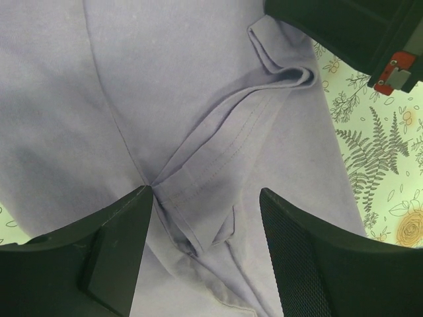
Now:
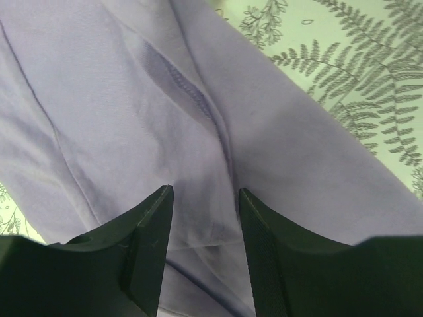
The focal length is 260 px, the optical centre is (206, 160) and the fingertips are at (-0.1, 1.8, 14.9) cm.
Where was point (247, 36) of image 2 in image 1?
[333, 110]
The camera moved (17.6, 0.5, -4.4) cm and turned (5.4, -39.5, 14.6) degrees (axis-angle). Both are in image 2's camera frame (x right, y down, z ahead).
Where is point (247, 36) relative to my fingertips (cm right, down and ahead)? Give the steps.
Match in image 1: (333, 110)
Lens distortion: small
With the camera's turn undone = (333, 110) rotated by (-5.4, 39.5, -14.6) degrees = (707, -2)
Disparity in x = 707 - 247 = 460 px
Pixels from centre = 707 - 206 = 501 px
Depth = (focal length * move right - pixels from centre * move ahead) / disparity = (260 * 17.6 - 501 * (-4.4)) / 460 = (4576 - (-2204.4)) / 460 = 6780.4 / 460 = 14.7 cm
Right of the camera = (x - centre x) * depth / focal length = (247 - 206) * 14.7 / 260 = 2.3 cm
Down from the camera = (y - centre y) * depth / focal length = (36 - 160) * 14.7 / 260 = -7.0 cm
Offset = (right, down, depth) - fingertips = (2.3, -7.0, 14.7) - (-0.1, 1.8, 14.9) = (2.4, -8.8, -0.2) cm
If I closed now, would that point be between the fingertips? no
